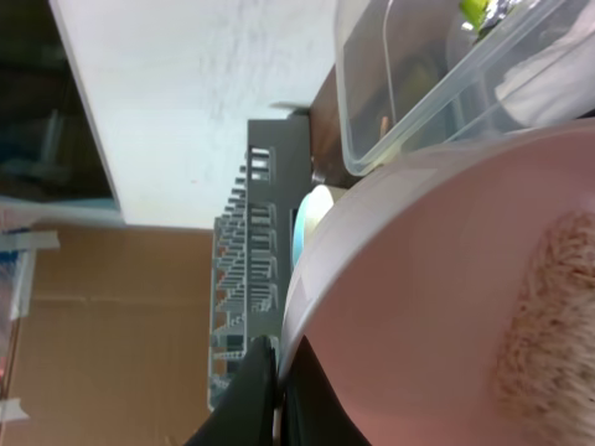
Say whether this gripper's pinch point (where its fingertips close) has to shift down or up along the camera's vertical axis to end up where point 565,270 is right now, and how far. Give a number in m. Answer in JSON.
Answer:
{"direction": "up", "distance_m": 0.018}

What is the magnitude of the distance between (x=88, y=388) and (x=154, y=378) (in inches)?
6.53

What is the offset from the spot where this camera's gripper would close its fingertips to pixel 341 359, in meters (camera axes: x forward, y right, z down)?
(0.040, 0.020, 0.011)

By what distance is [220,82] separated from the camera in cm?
59.0

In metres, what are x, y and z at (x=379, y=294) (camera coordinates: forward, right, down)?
(0.138, 0.028, 0.024)

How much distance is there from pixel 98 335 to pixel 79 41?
2.681 feet

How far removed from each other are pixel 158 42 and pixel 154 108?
15.2 centimetres

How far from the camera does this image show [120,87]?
23.39 inches

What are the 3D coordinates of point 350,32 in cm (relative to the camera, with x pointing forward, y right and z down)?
(25.9, 3.3, -12.2)

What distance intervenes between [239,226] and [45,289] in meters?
0.706

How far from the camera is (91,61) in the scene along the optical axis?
1.779ft

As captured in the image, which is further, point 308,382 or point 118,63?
point 118,63

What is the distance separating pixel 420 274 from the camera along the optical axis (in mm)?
142

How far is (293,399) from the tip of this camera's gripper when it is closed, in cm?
3.0

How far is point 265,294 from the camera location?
55.1 cm

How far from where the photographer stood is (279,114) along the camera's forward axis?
26.32 inches

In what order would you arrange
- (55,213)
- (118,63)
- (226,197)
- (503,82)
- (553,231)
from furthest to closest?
(55,213)
(226,197)
(118,63)
(503,82)
(553,231)

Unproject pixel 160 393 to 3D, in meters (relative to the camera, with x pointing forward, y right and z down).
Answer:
(1.066, -0.371, 0.462)

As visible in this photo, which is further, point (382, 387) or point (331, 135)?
point (331, 135)

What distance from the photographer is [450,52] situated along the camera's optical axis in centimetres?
30.0

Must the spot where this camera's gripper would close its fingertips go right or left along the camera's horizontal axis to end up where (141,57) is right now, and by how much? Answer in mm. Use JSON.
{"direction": "left", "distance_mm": 208}

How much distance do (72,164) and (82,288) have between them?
1.233 feet

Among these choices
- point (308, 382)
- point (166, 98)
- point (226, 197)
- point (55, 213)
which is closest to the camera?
point (308, 382)

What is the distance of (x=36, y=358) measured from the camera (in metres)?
1.001

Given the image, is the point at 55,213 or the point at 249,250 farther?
the point at 55,213

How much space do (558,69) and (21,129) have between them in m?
1.358

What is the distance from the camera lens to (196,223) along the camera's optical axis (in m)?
1.184
